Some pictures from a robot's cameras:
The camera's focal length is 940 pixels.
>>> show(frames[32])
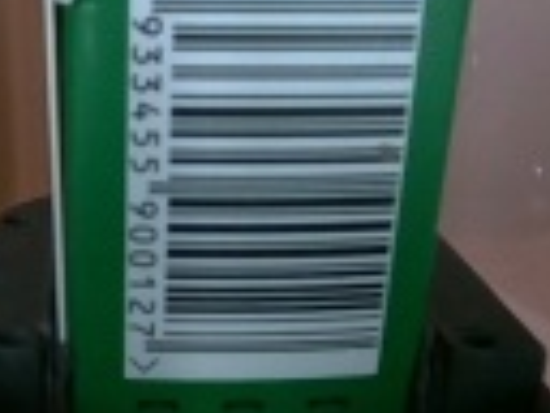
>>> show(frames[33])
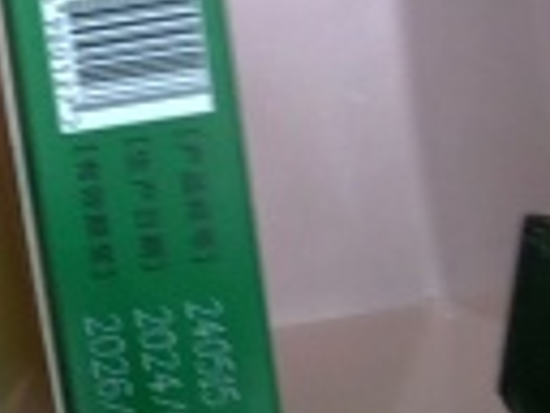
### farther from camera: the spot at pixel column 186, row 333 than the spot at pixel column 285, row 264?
no

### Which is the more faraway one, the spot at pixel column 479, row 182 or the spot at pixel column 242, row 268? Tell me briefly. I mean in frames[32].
Farther: the spot at pixel column 479, row 182

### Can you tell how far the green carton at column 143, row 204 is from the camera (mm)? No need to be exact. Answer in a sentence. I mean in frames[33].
It's roughly 119 mm from the lens.

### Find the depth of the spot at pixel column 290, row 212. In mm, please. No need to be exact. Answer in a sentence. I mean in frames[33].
That's 264 mm.

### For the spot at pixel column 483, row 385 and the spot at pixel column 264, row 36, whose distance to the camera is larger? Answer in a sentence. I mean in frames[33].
The spot at pixel column 264, row 36 is the more distant one.

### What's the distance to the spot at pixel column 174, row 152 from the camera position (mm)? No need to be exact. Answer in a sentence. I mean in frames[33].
The spot at pixel column 174, row 152 sits about 118 mm away.

